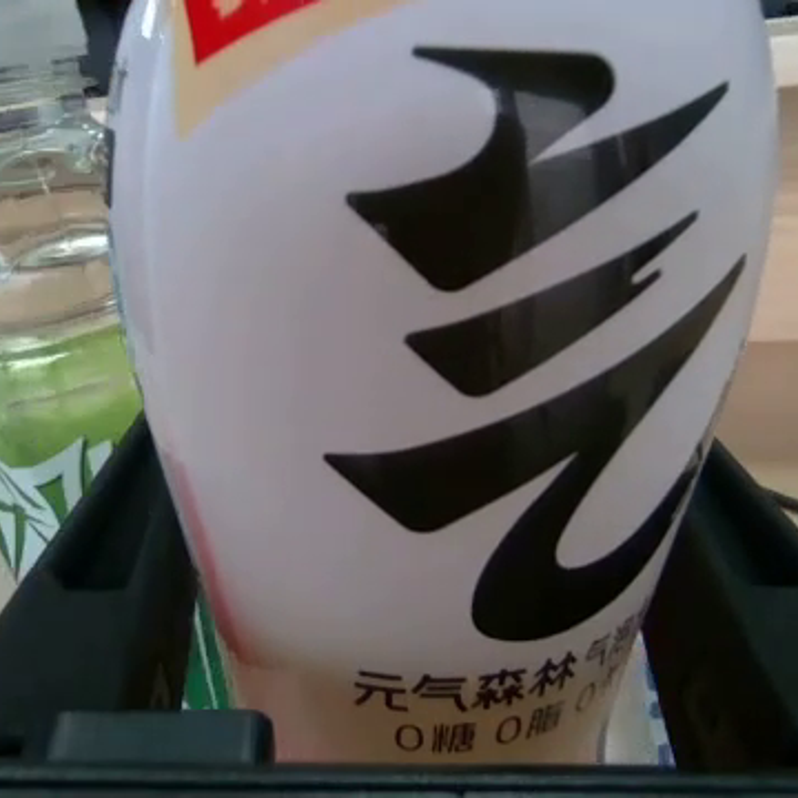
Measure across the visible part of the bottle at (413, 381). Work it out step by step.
Real span ~ 5.6 cm
Edges: (140, 381), (725, 381)
Apparent span = 725 - 140 = 585 px
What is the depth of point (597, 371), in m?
0.06
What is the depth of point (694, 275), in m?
0.06
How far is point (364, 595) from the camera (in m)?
0.07
